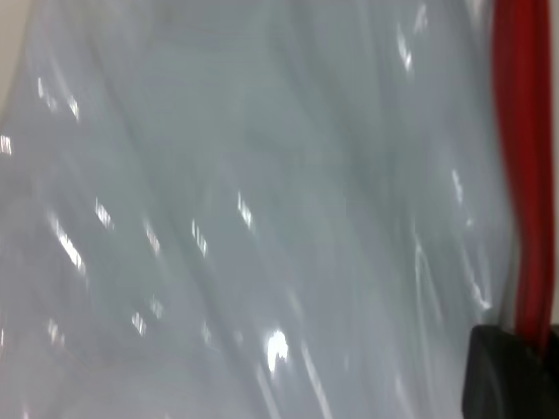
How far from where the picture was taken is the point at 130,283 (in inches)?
9.06

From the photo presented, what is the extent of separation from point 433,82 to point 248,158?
7.1cm

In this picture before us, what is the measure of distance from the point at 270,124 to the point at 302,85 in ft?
0.060

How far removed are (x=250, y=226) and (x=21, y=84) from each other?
0.367ft

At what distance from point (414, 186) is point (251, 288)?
0.222ft

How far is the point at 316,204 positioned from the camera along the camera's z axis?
22.0cm

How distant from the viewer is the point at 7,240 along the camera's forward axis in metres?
0.242

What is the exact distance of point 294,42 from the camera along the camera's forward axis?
0.226 metres

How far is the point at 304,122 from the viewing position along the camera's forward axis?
0.223m

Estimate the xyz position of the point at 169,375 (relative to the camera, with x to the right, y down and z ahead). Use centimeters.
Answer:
(-3.9, 6.0, 22.3)

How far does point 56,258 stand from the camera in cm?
23.7

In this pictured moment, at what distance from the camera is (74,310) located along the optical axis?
23.3 centimetres

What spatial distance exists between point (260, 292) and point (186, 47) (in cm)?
9.7

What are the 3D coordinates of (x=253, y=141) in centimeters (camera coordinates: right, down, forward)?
(-1.0, -2.5, 22.6)

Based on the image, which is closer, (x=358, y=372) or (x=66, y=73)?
(x=358, y=372)

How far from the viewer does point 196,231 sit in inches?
8.91

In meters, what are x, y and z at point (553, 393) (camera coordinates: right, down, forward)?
(0.043, 0.029, 0.099)

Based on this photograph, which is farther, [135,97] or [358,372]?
[135,97]

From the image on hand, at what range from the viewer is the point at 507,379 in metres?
0.110

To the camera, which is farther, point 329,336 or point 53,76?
point 53,76

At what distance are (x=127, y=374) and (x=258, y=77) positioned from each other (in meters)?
0.119
